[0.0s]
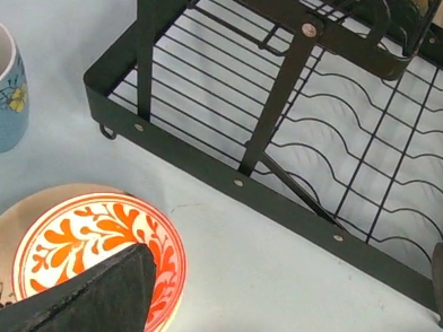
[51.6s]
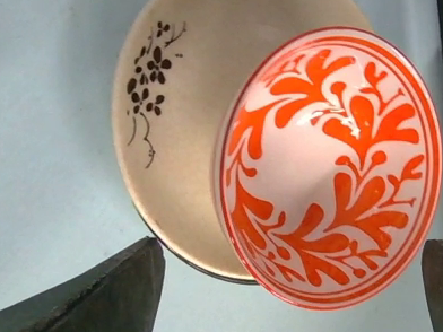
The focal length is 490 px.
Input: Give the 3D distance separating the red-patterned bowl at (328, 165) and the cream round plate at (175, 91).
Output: approx. 8.2 centimetres
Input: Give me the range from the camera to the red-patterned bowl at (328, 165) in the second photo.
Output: approx. 24.0 centimetres
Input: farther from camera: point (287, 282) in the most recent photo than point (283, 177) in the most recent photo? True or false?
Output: false
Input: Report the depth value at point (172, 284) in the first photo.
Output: approx. 36.7 centimetres
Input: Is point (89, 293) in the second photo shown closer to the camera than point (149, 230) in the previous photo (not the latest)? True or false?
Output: true
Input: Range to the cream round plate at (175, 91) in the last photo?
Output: approx. 22.2 centimetres
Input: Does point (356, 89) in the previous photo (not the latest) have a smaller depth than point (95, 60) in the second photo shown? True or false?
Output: false
